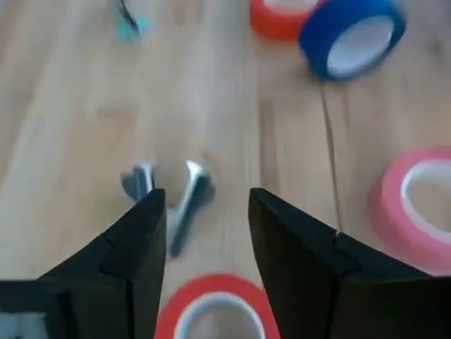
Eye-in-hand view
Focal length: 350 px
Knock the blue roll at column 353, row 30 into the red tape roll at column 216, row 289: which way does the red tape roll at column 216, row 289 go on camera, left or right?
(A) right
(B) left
(B)
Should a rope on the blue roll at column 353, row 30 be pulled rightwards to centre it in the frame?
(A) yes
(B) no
(B)
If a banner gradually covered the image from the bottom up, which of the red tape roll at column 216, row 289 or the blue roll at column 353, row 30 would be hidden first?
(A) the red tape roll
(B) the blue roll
(A)
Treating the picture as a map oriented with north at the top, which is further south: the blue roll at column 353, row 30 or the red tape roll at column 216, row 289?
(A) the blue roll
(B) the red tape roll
(B)
